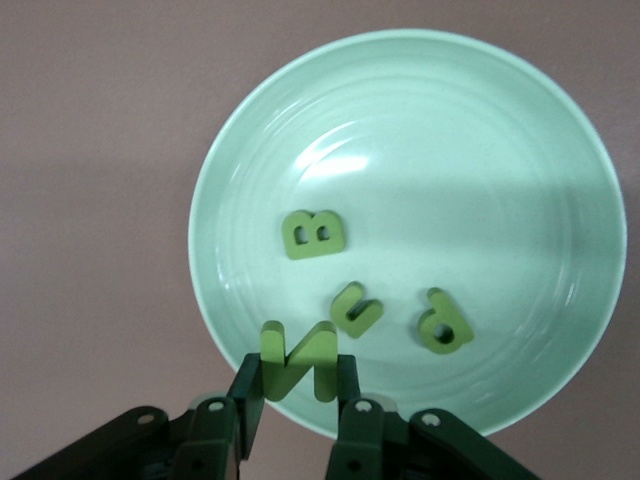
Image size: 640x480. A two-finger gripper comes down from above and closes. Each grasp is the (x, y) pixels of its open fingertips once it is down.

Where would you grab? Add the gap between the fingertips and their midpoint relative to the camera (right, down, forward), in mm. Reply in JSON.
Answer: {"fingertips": [[306, 187], [322, 274]], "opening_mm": 47, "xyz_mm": [-5, -7, 207]}

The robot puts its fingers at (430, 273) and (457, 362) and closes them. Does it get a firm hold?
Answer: Yes

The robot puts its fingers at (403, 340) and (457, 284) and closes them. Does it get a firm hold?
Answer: Yes

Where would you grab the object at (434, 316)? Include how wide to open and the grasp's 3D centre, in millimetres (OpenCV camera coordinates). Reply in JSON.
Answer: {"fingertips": [[402, 343], [476, 297]], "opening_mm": 46, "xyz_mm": [61, 41, 204]}

